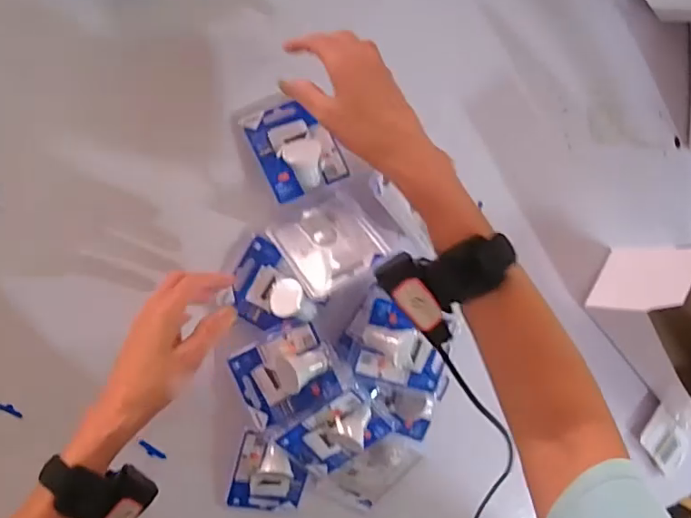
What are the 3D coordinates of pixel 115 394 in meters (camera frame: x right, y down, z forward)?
(-0.157, 0.091, 0.353)

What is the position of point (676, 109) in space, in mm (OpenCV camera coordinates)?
(471, -223, 675)

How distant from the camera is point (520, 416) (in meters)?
0.354

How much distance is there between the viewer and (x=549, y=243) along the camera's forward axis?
0.610 m

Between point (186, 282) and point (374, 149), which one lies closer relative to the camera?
point (374, 149)

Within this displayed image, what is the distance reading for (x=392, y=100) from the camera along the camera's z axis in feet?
1.299

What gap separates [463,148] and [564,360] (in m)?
0.293

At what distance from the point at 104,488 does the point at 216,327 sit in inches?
5.82

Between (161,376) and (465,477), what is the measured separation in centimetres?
36.5

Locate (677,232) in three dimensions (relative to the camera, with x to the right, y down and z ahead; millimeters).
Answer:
(461, -49, 680)

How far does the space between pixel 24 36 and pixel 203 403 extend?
1.299ft

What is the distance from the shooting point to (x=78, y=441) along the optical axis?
0.333 meters

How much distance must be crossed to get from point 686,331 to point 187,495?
1.994 ft

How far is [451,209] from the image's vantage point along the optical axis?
369 millimetres

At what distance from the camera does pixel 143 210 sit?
479 millimetres

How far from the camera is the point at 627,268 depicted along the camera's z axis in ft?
2.135

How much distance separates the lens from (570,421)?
335 mm

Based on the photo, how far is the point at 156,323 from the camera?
386 mm

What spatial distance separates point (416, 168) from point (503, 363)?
0.471 ft
